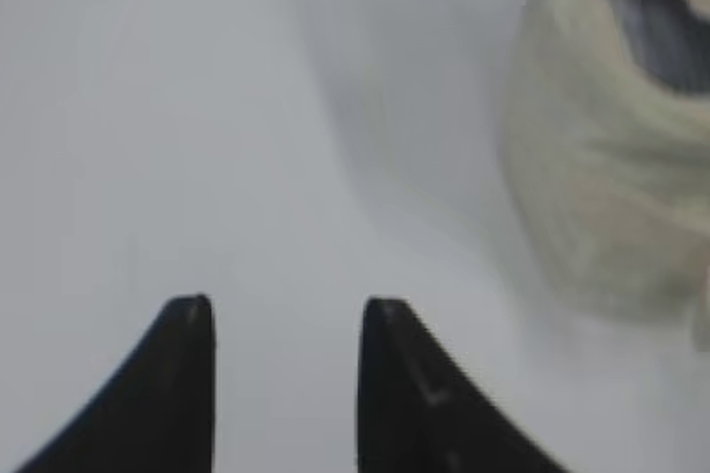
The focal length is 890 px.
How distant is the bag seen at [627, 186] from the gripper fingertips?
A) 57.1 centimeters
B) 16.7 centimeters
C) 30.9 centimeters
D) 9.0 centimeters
C) 30.9 centimeters

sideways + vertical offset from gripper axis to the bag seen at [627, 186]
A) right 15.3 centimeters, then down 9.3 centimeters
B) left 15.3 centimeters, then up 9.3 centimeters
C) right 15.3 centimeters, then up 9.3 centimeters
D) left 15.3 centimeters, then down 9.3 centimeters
A) right 15.3 centimeters, then down 9.3 centimeters

